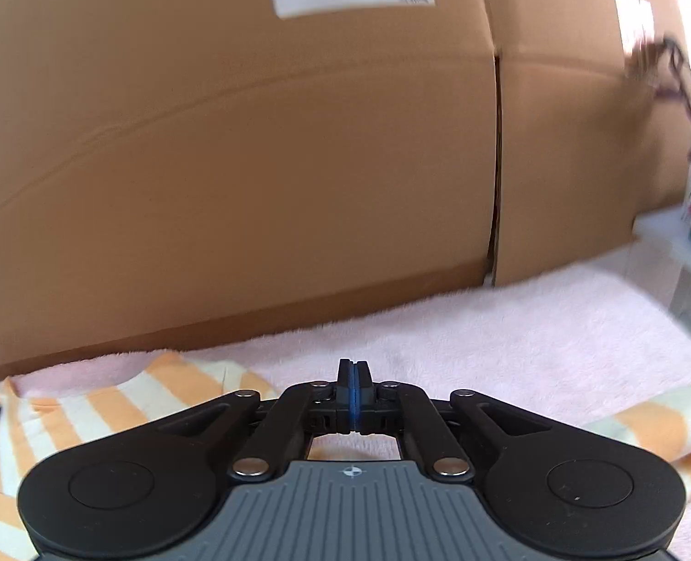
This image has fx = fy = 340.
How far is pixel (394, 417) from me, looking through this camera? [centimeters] 9.1 centimeters
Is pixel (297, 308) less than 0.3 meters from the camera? Yes
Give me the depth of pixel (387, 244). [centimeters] 18.9 centimeters
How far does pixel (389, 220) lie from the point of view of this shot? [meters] 0.181 meters
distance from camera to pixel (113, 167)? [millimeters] 142 millimeters
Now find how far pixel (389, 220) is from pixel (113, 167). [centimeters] 15.3 centimeters
